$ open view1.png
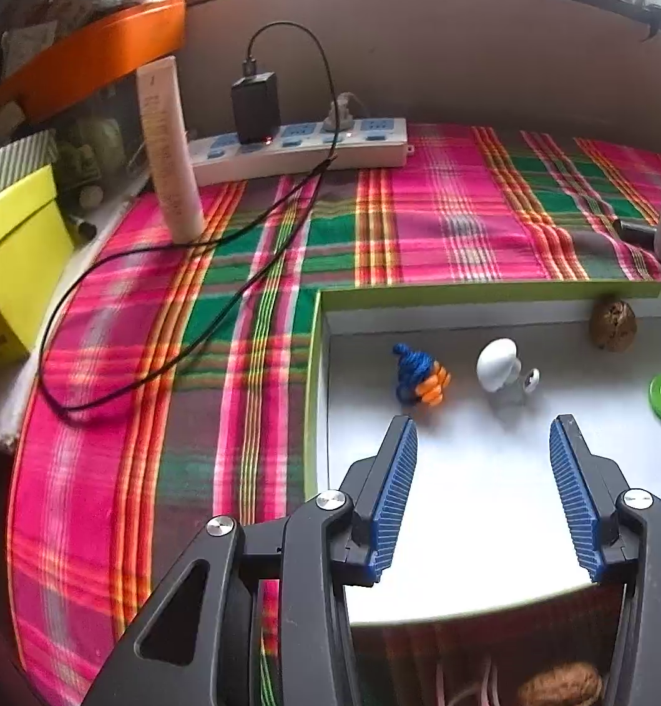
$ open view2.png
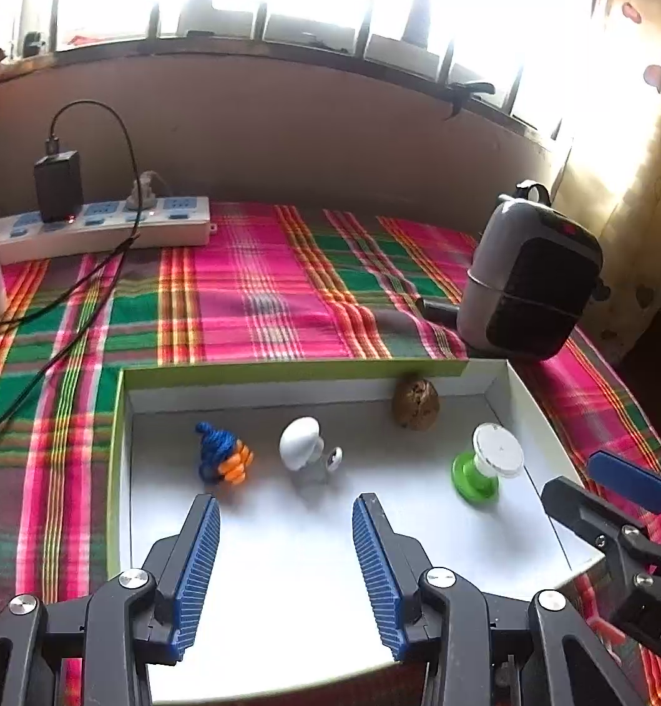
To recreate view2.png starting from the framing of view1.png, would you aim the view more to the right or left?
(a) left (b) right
b

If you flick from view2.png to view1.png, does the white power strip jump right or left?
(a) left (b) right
b

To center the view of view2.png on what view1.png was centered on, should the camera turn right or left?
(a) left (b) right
a

